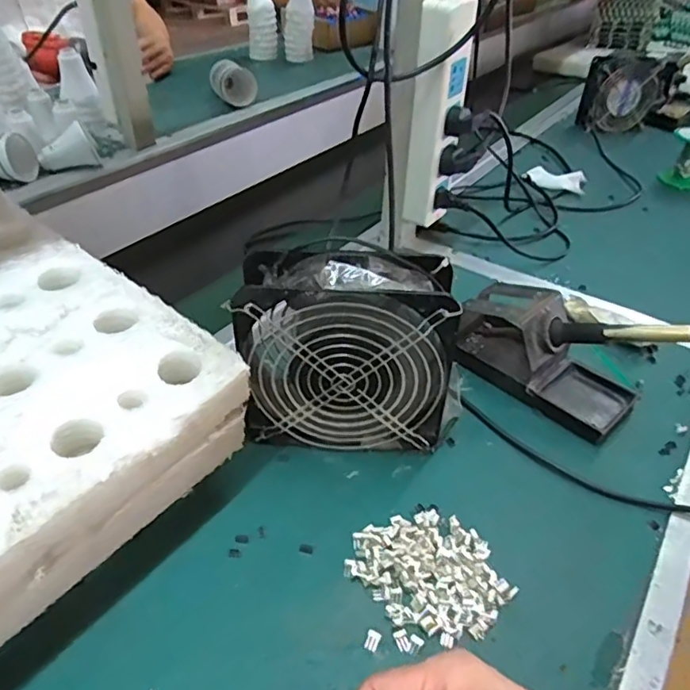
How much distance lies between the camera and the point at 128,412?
32.1cm

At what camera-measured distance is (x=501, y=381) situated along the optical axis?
0.507 m

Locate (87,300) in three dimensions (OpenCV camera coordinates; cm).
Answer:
(-17.1, -2.9, 37.8)

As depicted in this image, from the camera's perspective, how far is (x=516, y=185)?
0.772 meters

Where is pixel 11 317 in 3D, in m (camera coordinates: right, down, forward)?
(-0.212, -0.017, 0.362)

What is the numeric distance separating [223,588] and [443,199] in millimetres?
467

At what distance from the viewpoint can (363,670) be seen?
32.8 cm

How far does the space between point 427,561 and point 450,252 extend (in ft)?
1.356

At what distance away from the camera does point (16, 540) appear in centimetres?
25.8

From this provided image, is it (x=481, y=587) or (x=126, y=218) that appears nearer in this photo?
(x=481, y=587)

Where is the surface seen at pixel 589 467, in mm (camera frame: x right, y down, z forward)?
(189, 95, 441)

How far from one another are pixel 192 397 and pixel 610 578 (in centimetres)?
29.2

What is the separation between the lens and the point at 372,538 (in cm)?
38.6

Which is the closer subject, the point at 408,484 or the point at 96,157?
the point at 408,484

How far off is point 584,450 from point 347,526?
0.202 meters

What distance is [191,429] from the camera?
33.1 centimetres

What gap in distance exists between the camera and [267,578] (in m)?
0.371

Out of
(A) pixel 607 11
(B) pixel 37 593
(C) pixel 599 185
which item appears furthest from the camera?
(A) pixel 607 11

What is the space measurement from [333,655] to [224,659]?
0.211 ft

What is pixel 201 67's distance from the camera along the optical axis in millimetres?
1330

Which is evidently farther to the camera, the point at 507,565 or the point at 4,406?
the point at 507,565

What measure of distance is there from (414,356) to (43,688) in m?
0.291

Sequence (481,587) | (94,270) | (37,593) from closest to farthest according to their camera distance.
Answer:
(37,593)
(481,587)
(94,270)
